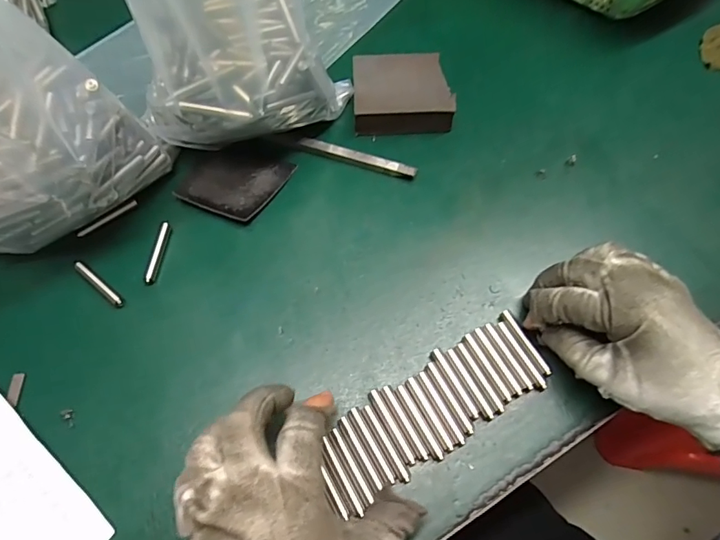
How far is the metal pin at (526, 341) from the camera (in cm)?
30.8
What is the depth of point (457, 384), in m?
0.295
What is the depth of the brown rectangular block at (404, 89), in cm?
40.0
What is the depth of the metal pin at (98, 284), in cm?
33.7
